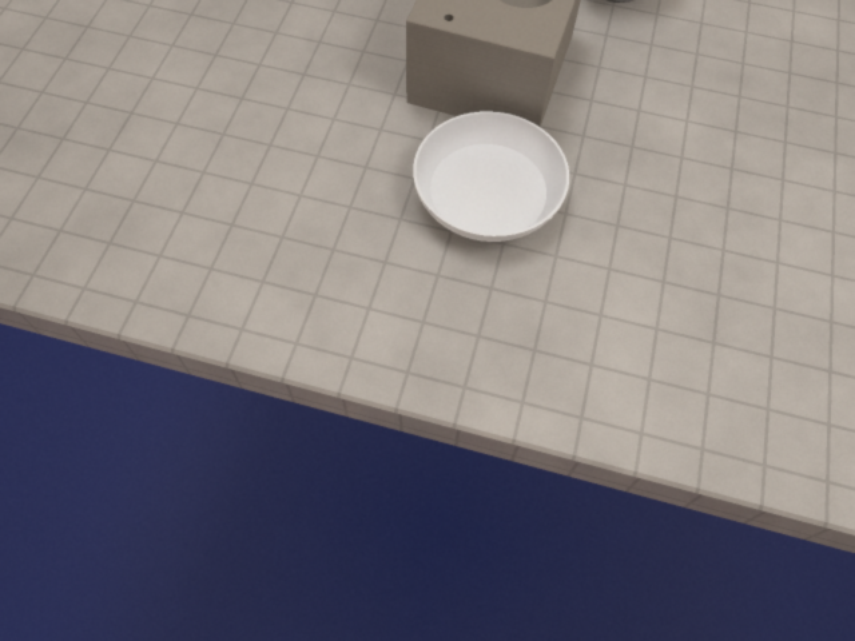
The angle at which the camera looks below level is 63°.
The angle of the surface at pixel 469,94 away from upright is 0°.
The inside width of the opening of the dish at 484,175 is 9 centimetres.
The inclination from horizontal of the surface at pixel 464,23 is 0°.
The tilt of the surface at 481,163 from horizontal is 0°.
